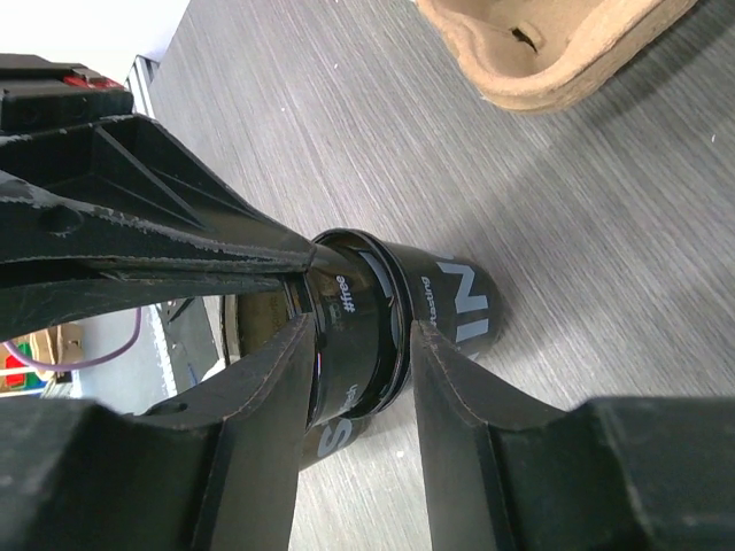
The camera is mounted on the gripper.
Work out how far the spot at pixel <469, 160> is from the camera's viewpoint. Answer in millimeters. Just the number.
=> 281
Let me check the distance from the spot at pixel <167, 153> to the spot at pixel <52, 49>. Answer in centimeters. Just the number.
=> 65.2
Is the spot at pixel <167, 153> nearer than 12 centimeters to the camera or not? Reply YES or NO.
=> NO
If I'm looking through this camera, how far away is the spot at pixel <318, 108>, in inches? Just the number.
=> 15.0
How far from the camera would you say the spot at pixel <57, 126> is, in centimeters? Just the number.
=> 13.0
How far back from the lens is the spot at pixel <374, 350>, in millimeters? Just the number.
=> 178
